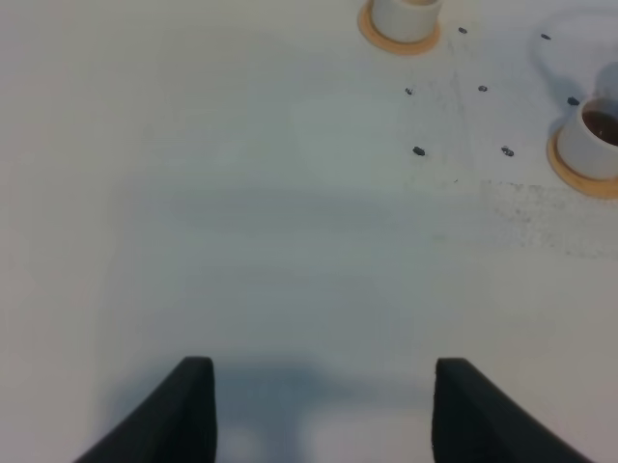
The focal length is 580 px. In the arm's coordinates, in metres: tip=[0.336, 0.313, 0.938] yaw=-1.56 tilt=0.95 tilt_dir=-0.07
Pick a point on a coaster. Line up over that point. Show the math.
Coaster: at (423, 45)
Spot straight below the gripper: below the image
Gap right in the image ≈ 0.113 m
Gap up in the image ≈ 0.343 m
Image right, in the arm's axes = (cos(yaw), sin(yaw)) = (cos(-1.56), sin(-1.56)) = (0.011, -1.000)
Image up, in the arm's axes = (-sin(yaw), cos(yaw)) = (1.000, 0.011)
Move = gap right · image right + gap up · image up = 0.113 · (0.011, -1.000) + 0.343 · (1.000, 0.011) = (0.344, -0.109) m
New position = tip + move = (0.336, 0.313) + (0.344, -0.109) = (0.680, 0.204) m
Distance to move = √(0.344² + (-0.109)²) = 0.361 m
Lined up already (within 0.02 m)? 0.361 ≥ 0.02, so no
